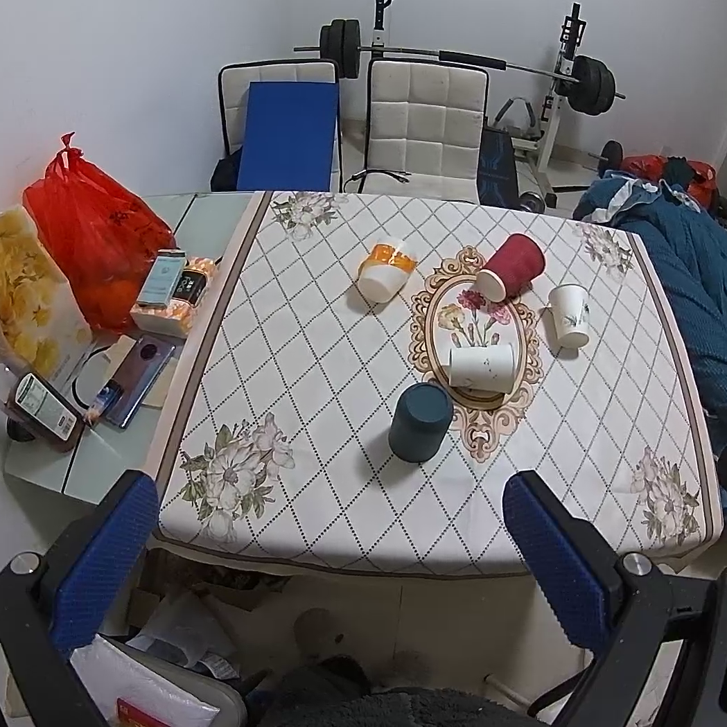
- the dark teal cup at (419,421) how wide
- Around 0.065 meters
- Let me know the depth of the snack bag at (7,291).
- Around 0.445 meters
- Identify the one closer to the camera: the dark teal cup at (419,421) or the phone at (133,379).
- The dark teal cup
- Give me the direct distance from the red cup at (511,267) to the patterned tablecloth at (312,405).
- Around 0.379 meters
